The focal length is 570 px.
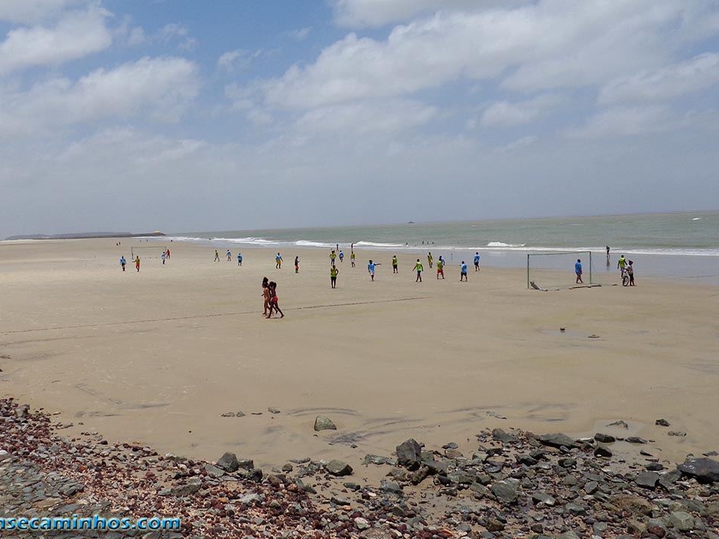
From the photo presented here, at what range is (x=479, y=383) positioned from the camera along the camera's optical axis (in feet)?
37.1

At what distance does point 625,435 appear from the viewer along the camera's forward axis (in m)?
8.58

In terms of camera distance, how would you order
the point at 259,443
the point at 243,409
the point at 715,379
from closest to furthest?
1. the point at 259,443
2. the point at 243,409
3. the point at 715,379

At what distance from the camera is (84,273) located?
4269 cm

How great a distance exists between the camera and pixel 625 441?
8310 mm

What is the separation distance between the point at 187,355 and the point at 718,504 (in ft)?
36.1

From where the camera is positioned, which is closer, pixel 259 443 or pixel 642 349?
pixel 259 443

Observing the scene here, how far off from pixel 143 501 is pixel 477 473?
3.85 metres

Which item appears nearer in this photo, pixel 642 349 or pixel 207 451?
pixel 207 451

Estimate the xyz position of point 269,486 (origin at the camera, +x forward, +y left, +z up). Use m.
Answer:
(6.52, 1.04, -2.49)

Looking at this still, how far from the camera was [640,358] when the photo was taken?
13466mm

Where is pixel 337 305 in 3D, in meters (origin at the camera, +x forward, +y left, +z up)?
(23.02, 0.91, -1.44)

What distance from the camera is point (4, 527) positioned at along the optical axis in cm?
531

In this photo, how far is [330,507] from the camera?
601 cm

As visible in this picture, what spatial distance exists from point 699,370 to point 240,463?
393 inches

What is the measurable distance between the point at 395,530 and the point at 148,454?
3595mm

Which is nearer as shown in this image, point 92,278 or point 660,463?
point 660,463

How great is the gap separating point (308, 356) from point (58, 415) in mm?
5901

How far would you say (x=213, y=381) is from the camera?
37.4 feet

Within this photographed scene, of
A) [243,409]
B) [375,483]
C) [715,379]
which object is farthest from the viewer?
[715,379]

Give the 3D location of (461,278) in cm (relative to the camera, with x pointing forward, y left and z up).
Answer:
(3296, -577, -54)

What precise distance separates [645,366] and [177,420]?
977 centimetres

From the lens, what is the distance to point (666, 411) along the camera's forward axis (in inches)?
381
